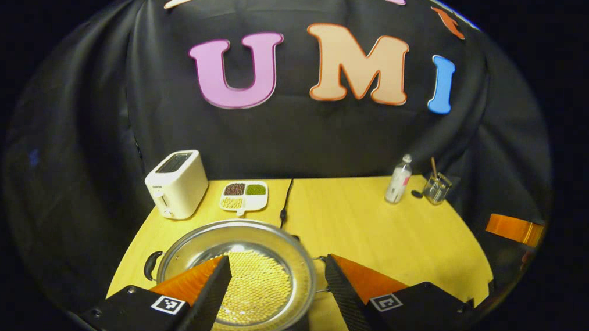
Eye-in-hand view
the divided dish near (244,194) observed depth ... 22.9in
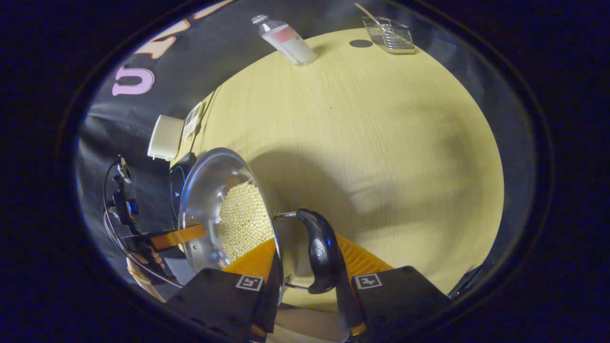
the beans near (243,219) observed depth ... 9.3in
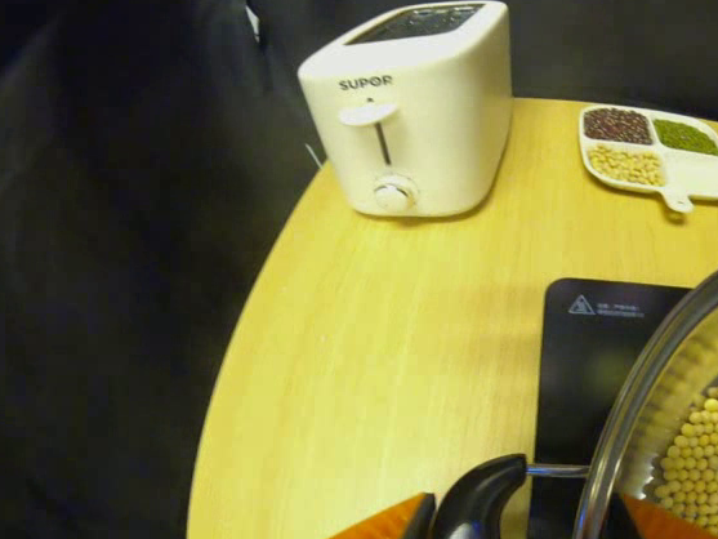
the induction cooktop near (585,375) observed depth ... 6.8in
